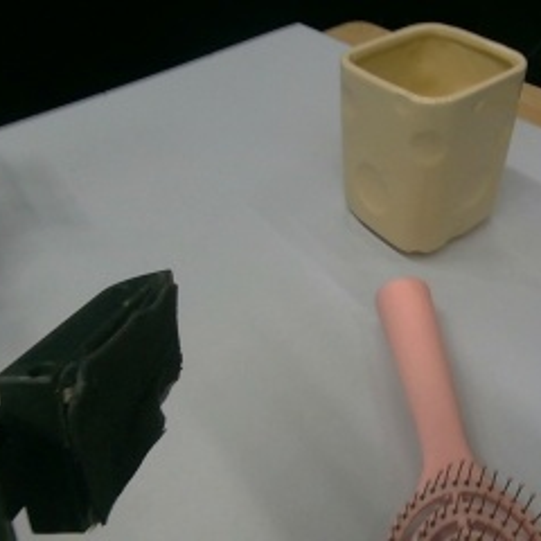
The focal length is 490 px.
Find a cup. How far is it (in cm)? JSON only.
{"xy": [429, 136], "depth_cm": 24.1}
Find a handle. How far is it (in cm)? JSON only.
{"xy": [418, 359], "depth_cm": 23.0}
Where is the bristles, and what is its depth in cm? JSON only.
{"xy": [472, 510], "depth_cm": 18.8}
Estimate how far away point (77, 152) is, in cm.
41.1
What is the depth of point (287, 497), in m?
0.215
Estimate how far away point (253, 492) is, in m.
0.217
